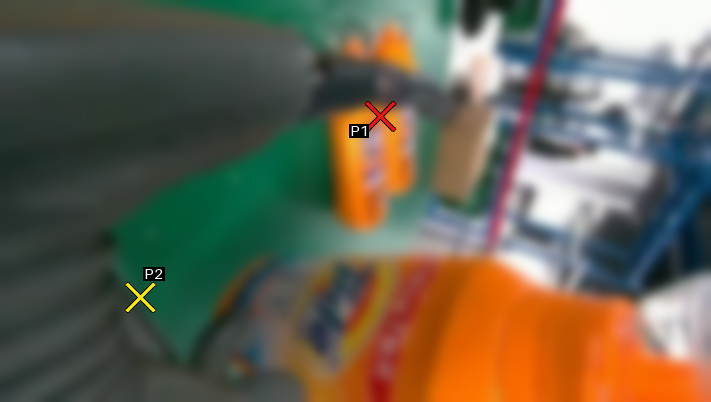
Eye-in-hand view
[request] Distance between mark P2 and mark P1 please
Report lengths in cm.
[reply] 33.2 cm.
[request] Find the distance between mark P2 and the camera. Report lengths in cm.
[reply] 32.0 cm.
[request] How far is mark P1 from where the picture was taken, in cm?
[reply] 46.8 cm.
